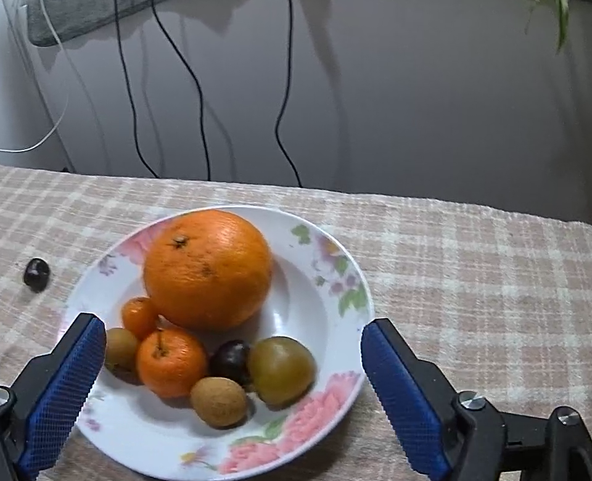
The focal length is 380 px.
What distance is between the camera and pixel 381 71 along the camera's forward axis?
0.397 metres

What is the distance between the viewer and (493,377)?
19.2 cm

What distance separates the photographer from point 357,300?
0.199m

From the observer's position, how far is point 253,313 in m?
0.205

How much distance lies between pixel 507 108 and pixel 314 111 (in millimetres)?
245

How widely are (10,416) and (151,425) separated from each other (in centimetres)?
12.2

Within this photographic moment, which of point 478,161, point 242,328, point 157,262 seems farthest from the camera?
point 478,161

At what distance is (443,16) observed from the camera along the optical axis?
0.333 m

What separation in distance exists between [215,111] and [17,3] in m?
0.387

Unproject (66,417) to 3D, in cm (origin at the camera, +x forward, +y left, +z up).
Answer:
(7.4, 5.4, -4.5)

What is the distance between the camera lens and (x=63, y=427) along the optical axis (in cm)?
7.2

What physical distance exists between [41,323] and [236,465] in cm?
18.3

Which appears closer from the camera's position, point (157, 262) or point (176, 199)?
point (157, 262)

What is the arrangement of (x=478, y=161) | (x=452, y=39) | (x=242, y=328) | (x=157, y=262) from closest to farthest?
(x=157, y=262), (x=242, y=328), (x=452, y=39), (x=478, y=161)

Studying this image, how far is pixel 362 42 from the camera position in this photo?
37.7 centimetres

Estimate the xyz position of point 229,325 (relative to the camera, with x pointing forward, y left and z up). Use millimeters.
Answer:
(196, 35, -45)

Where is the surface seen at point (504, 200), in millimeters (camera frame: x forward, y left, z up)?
(473, -295, 50)

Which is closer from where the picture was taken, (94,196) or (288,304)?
(288,304)

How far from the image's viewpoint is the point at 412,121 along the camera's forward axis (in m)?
0.432

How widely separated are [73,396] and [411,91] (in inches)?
17.12

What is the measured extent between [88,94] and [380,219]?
0.481 meters

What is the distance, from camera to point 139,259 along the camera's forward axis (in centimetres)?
23.5
